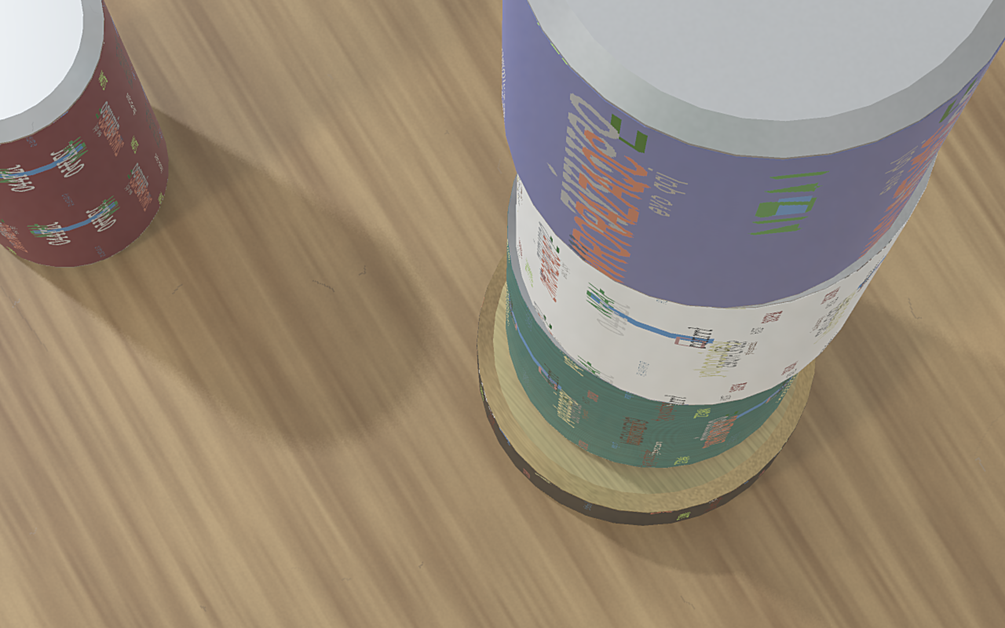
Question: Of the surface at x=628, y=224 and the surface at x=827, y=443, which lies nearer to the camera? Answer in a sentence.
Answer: The surface at x=628, y=224 sits closer.

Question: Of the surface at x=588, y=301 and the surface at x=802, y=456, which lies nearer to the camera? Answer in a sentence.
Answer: The surface at x=588, y=301 sits closer.

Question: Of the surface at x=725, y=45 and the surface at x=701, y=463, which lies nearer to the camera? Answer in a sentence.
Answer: The surface at x=725, y=45 sits closer.

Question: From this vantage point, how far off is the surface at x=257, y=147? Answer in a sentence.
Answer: I'd estimate 755 millimetres.

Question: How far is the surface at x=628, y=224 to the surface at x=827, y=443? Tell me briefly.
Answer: About 310 millimetres, straight-line.

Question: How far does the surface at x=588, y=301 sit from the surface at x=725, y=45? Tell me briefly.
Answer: Around 152 millimetres, point to point.

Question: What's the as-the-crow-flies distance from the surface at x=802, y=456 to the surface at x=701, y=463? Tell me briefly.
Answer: Roughly 46 millimetres in a straight line.

